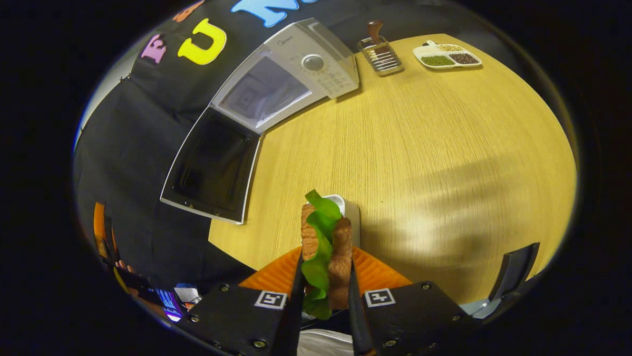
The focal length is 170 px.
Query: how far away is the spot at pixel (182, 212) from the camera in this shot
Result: ~94 cm
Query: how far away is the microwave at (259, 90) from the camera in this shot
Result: ~41 cm
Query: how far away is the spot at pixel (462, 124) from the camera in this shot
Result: ~16 cm
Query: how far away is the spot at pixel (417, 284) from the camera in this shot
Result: ~6 cm
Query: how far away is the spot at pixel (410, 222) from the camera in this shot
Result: ~18 cm
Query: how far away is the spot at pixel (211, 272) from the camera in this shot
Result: ~90 cm
